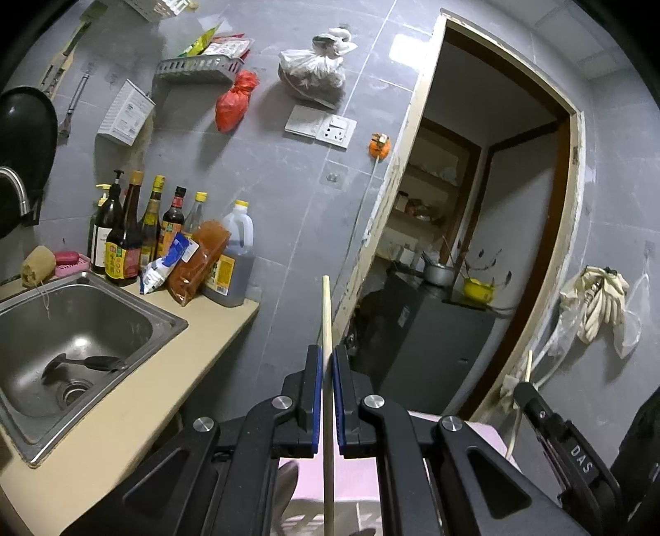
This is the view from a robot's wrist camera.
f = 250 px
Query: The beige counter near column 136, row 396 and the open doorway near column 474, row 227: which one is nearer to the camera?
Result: the beige counter
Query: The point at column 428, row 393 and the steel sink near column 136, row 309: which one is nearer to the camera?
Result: the steel sink near column 136, row 309
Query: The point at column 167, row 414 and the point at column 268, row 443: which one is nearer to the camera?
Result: the point at column 268, row 443
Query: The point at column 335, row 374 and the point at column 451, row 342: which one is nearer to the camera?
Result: the point at column 335, row 374
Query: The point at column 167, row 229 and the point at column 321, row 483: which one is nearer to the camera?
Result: the point at column 321, row 483
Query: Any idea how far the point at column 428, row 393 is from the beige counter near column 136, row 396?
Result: around 128.6 cm
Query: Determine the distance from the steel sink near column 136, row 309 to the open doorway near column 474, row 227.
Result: around 197.0 cm
